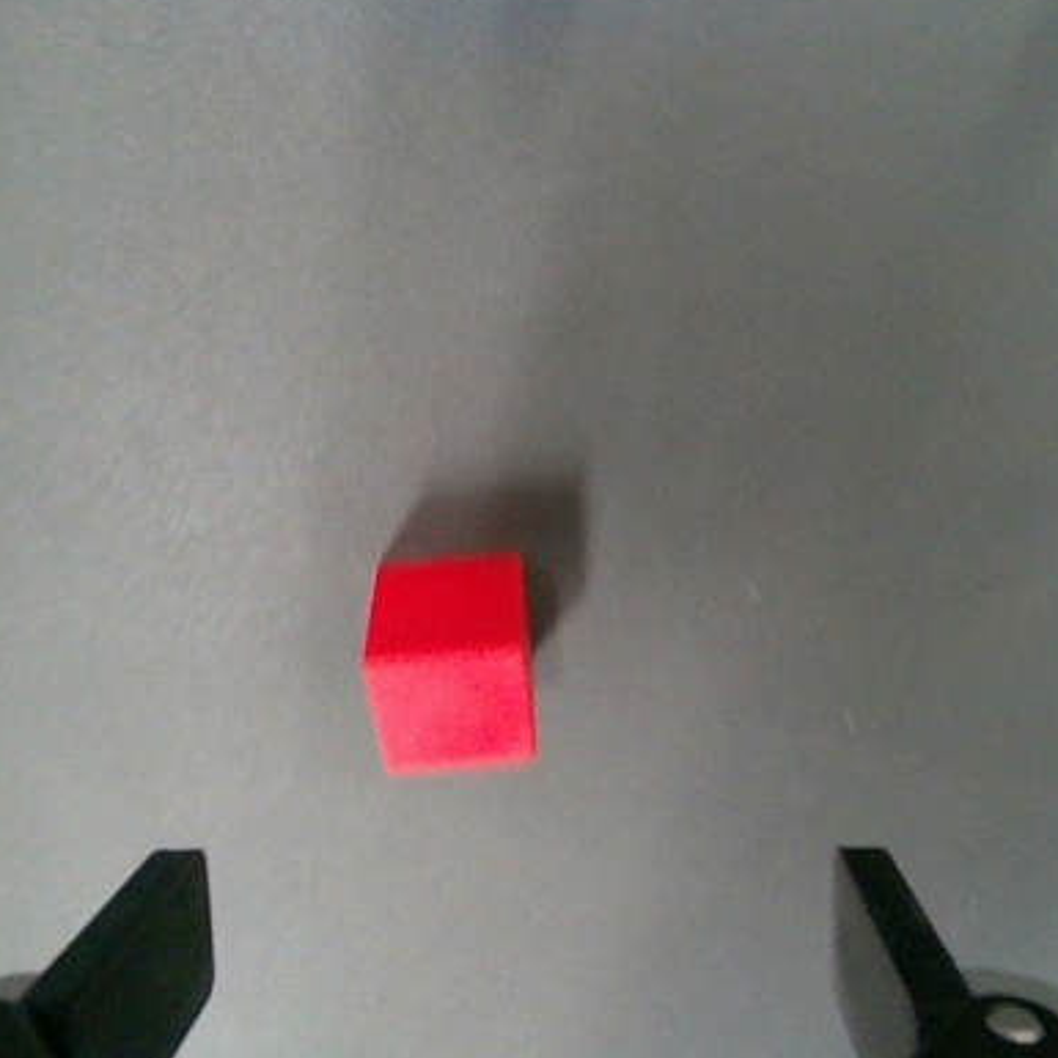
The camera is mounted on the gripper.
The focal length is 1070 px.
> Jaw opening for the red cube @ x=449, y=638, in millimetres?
36 mm
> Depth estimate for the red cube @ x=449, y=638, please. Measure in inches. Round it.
9 in
